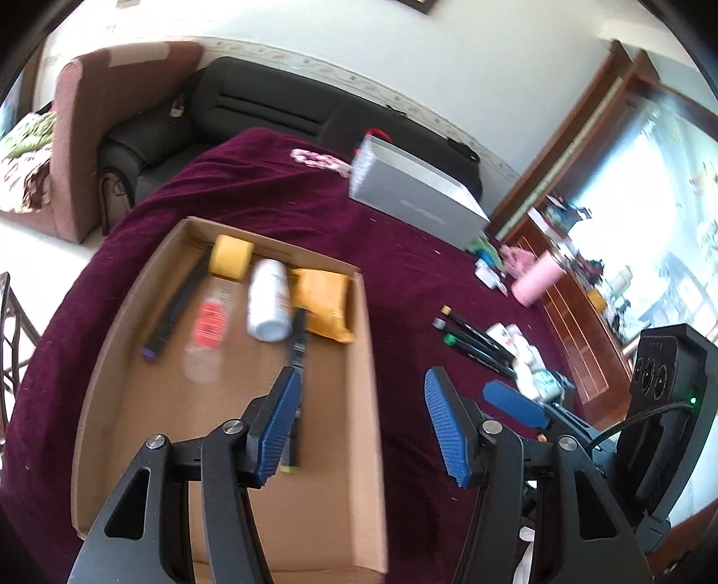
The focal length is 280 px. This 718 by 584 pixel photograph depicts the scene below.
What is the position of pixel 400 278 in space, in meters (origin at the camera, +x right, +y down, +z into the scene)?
(0.059, -0.038, 0.402)

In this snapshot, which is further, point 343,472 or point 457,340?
point 457,340

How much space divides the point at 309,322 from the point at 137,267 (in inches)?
7.28

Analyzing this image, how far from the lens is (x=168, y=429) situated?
0.14 meters

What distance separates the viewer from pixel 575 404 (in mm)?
441

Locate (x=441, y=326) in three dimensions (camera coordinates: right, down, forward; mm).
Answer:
(110, 30, 361)

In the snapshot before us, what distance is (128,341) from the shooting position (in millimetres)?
156

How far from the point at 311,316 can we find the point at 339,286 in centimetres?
4.3

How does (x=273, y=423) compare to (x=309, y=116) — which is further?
(x=309, y=116)

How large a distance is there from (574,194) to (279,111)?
1.74 meters

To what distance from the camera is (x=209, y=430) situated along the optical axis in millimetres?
162

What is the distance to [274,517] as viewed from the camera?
142mm

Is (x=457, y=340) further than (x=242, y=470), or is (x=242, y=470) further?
(x=457, y=340)

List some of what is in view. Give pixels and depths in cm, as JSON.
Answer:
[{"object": "cardboard box", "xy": [365, 404], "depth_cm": 21.0}, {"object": "maroon cloth", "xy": [278, 189], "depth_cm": 38.9}]

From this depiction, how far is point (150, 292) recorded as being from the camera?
0.610 feet

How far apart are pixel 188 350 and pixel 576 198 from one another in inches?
73.80

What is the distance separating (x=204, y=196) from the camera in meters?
0.29

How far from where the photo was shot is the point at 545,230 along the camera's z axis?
1197 millimetres
